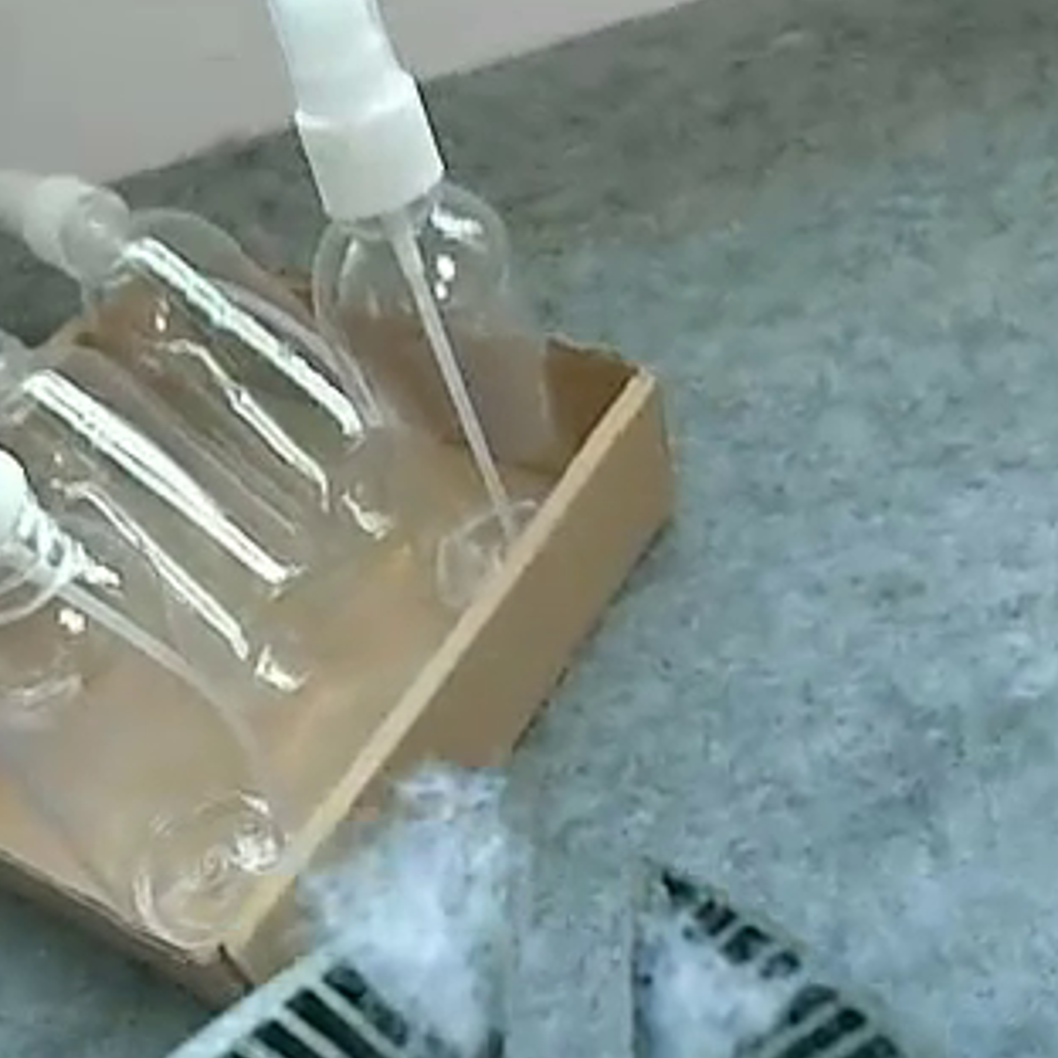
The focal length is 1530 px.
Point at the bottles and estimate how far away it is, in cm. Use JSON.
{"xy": [211, 405], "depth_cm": 35.5}
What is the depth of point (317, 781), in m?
0.333
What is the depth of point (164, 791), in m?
0.340
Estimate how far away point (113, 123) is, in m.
0.485
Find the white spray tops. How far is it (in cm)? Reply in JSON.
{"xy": [350, 66], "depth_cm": 26.4}
